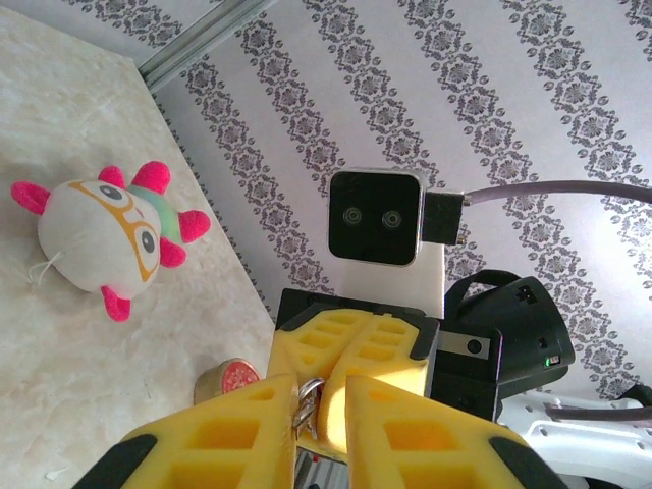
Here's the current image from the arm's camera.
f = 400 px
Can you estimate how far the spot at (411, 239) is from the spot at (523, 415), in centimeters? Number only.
21.9
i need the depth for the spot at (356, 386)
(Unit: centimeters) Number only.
8.3
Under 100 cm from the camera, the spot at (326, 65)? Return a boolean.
True
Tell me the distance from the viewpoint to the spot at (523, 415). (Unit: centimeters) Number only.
30.9
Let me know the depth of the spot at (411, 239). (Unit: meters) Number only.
0.180
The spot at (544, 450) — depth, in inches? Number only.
12.0
